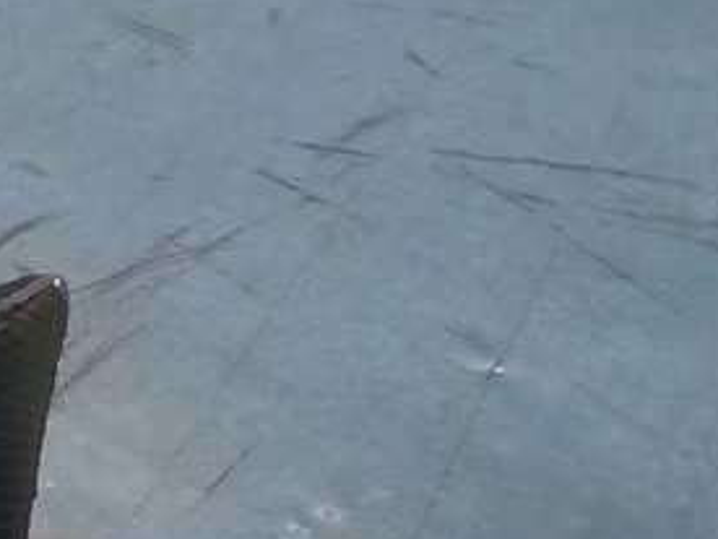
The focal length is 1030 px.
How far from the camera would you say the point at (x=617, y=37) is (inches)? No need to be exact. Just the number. 9
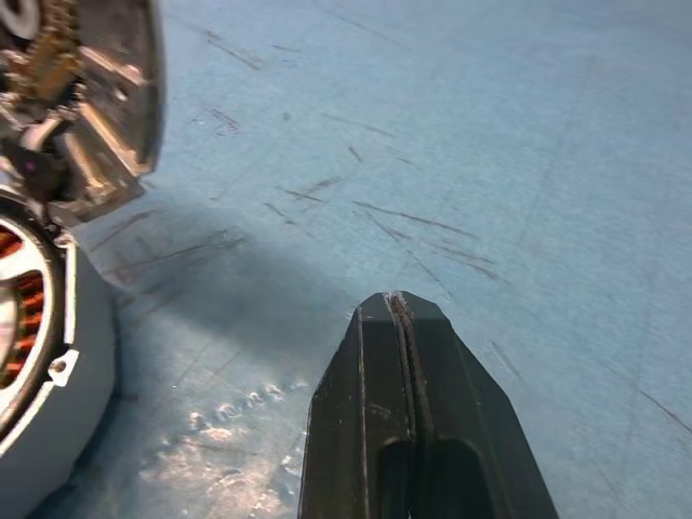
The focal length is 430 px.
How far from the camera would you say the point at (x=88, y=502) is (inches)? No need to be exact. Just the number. 4
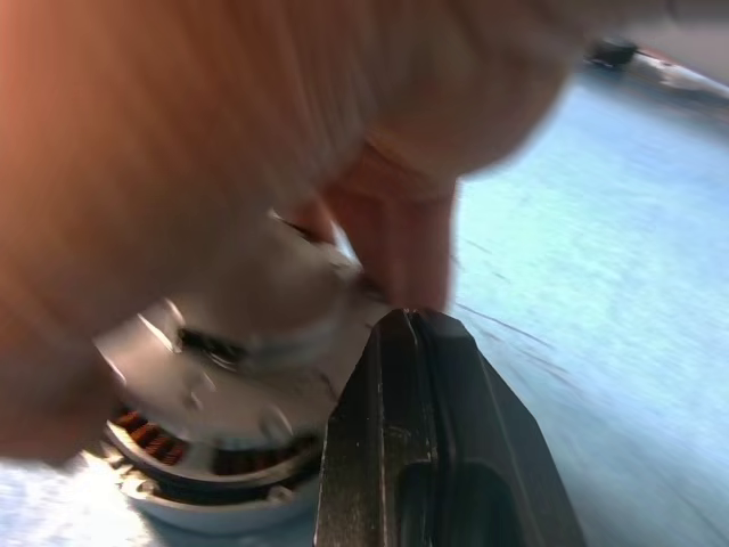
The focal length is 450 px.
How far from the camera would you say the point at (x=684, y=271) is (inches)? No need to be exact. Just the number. 10
